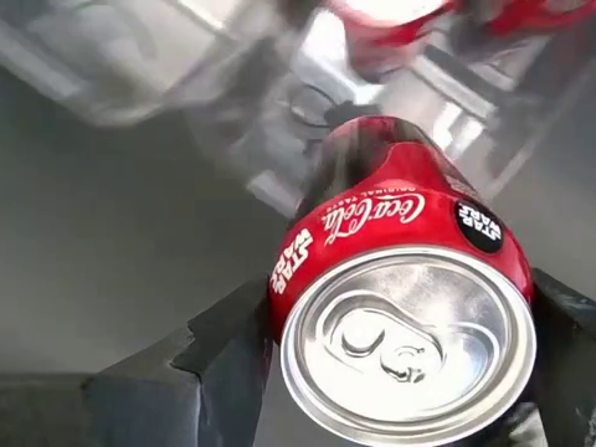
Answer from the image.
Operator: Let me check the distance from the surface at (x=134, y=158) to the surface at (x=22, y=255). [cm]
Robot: Approx. 14.2 centimeters
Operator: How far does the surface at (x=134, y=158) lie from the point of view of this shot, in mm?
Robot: Approx. 347 millimeters
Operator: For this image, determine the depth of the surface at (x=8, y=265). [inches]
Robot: Approx. 15.3 inches
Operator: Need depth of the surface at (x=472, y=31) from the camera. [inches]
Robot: Approx. 11.2 inches
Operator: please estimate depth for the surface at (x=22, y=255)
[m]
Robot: Approx. 0.383 meters
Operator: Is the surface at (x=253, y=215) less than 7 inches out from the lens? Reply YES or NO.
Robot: NO
